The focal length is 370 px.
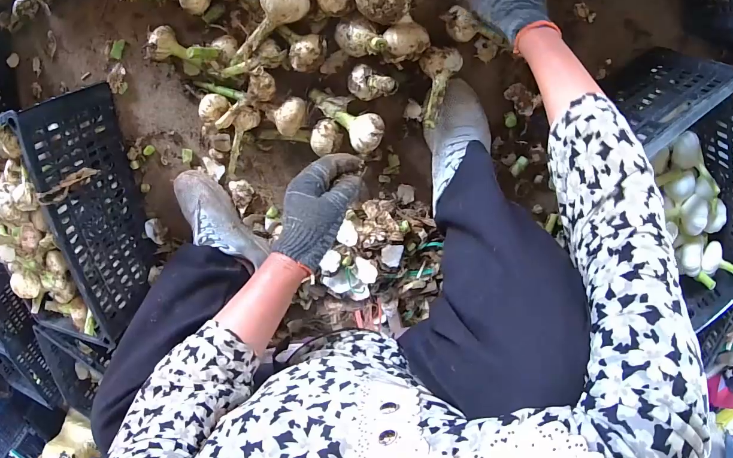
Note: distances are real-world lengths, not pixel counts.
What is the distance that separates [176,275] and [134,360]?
0.501 ft

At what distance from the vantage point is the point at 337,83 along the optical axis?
1.622 feet

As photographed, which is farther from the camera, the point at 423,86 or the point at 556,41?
the point at 423,86

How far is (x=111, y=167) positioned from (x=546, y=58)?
708 mm

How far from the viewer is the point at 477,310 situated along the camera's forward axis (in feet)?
0.758

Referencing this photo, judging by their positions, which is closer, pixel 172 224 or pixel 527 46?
pixel 527 46

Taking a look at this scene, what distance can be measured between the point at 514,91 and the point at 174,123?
0.562m

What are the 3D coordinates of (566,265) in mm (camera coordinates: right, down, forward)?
(145, 31, 239)

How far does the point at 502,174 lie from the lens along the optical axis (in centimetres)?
55.6

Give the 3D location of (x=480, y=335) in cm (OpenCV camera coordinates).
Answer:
(7.1, 6.7, 21.3)

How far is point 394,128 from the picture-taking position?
1.732ft

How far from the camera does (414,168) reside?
568 mm

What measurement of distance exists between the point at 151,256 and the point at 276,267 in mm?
476

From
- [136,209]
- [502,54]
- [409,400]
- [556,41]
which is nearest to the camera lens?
[409,400]

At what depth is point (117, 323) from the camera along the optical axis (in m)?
0.550

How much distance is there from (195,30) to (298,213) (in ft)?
1.224

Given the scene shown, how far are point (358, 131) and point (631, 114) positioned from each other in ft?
1.245

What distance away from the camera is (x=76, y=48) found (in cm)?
48.4

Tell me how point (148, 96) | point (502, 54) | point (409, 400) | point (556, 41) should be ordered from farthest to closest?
1. point (148, 96)
2. point (502, 54)
3. point (556, 41)
4. point (409, 400)

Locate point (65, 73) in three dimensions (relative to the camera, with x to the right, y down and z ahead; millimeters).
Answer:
(-620, -302, 517)

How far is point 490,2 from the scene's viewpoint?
32.4 cm

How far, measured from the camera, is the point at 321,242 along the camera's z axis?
355 mm

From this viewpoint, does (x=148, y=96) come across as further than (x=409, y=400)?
Yes
